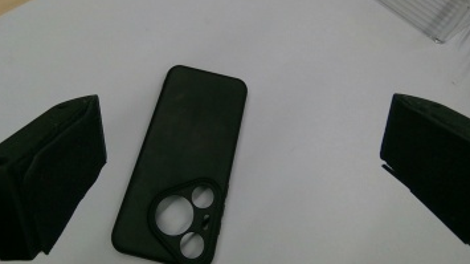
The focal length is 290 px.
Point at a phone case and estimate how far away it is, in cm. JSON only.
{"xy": [182, 167], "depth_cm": 23.4}
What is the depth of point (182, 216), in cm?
22.7
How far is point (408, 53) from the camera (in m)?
0.321
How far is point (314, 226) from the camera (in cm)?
23.4
